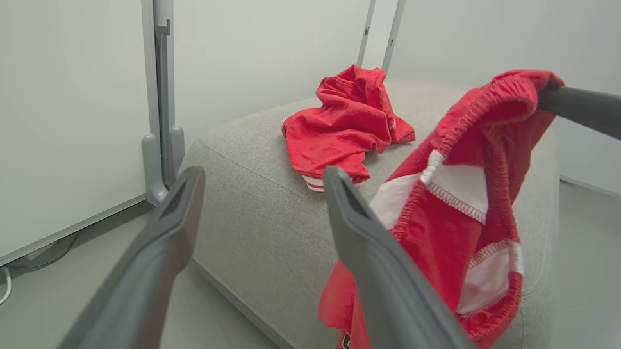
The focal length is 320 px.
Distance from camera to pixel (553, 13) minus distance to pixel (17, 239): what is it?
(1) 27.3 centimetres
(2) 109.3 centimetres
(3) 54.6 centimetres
(3) 54.6 centimetres

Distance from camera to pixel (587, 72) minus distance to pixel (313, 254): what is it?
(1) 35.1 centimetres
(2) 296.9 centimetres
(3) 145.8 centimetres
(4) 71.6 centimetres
(4) 71.6 centimetres

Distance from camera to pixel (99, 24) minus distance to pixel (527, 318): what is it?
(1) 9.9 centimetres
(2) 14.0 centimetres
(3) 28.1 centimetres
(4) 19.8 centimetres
(4) 19.8 centimetres

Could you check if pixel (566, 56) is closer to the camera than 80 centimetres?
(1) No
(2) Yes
(1) No

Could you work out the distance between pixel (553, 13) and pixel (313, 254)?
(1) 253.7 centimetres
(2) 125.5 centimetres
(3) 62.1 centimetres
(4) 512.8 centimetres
(2) 125.5 centimetres

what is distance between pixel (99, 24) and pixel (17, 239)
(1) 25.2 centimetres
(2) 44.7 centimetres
(2) 44.7 centimetres

